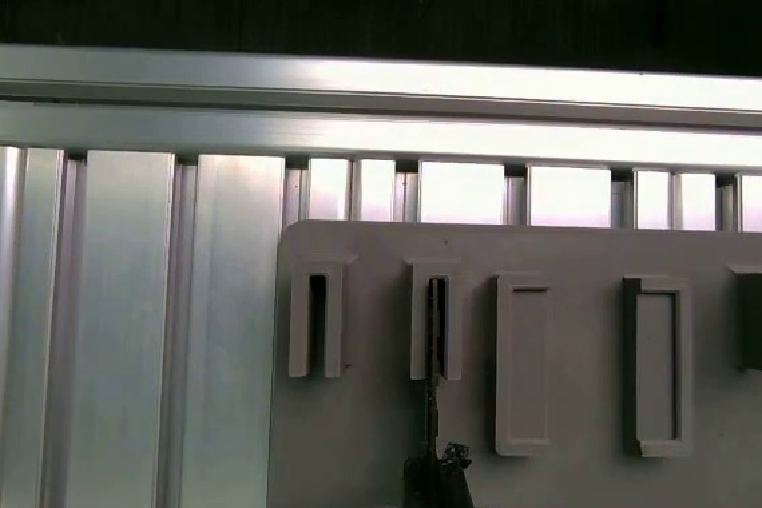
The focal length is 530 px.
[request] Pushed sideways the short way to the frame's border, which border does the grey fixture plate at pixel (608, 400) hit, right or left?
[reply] right
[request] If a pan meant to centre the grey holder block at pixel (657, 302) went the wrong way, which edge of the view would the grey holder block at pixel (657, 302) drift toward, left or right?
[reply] right
